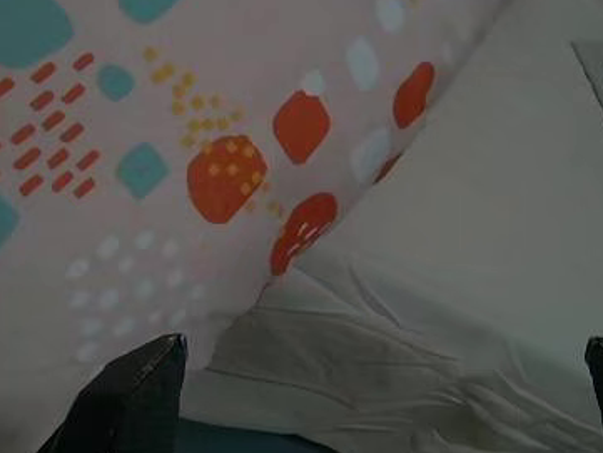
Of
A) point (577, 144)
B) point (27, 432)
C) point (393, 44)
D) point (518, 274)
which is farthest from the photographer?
point (577, 144)

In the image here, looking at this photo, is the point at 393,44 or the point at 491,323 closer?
the point at 393,44

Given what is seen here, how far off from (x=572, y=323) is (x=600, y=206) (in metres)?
0.137

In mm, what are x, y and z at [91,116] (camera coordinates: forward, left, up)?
(244, 75, 39)

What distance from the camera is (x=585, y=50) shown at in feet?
2.213

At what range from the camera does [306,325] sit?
430mm

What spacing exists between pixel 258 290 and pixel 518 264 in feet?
0.848

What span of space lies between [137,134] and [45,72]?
37mm

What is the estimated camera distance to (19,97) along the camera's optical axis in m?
0.235

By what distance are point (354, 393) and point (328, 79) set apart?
0.270 m

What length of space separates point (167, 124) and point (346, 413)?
0.331m

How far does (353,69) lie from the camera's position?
316 mm

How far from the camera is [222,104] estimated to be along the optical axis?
0.271 metres

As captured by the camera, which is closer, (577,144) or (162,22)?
(162,22)

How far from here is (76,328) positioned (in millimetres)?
240

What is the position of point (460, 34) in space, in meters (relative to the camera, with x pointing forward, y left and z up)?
(0.382, -0.090, 0.109)

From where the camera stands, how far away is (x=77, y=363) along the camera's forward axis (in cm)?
24.2

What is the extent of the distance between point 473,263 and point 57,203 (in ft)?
1.011

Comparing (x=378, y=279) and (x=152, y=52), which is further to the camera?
(x=378, y=279)

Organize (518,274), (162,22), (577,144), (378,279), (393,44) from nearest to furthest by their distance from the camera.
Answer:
(162,22) < (393,44) < (378,279) < (518,274) < (577,144)

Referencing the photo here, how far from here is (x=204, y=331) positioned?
0.923ft

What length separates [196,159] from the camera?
26.3 cm

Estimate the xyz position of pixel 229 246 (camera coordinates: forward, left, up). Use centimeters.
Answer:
(27.5, 2.9, -0.9)
